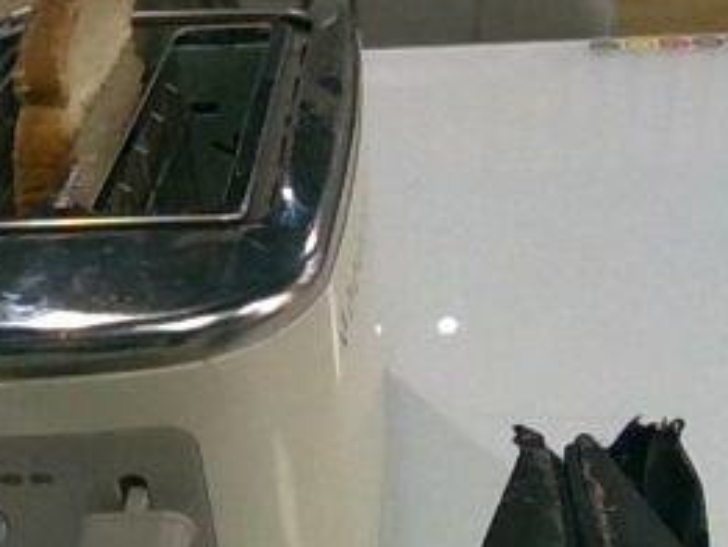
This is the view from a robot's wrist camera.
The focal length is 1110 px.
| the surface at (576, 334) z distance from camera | 0.565 metres. |
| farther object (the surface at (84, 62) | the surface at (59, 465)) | The surface at (84, 62). |
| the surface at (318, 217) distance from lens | 0.303 metres. |
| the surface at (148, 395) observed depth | 0.269 metres. |
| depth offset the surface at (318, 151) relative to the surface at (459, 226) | -0.324 metres. |
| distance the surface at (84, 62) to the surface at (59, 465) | 0.136 metres. |
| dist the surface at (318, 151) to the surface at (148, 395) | 0.100 metres. |
